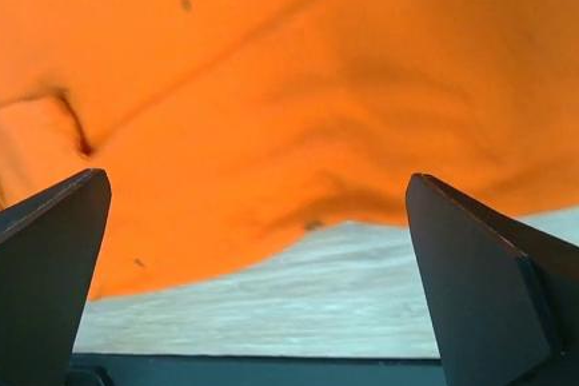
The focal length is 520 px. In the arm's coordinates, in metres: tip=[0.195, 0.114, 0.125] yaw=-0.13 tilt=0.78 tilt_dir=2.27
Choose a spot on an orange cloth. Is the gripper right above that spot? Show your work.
Orange cloth: at (254, 10)
Spot straight below the gripper: (406, 87)
Gap right in the picture ≈ -0.084 m
Gap up in the picture ≈ 0.026 m
Picture right, in the arm's axes = (cos(yaw), sin(yaw)) = (cos(-0.13), sin(-0.13)) = (0.992, -0.130)
Picture up, in the arm's axes = (-sin(yaw), cos(yaw)) = (0.130, 0.992)
Move = gap right · picture right + gap up · picture up = -0.084 · (0.992, -0.130) + 0.026 · (0.130, 0.992) = (-0.080, 0.037) m
Target = tip + move = (0.195, 0.114) + (-0.080, 0.037) = (0.115, 0.151) m
Length of the move = √((-0.080)² + 0.037²) = 0.088 m
Lined up (within 0.02 m)? 0.088 ≥ 0.02, so no
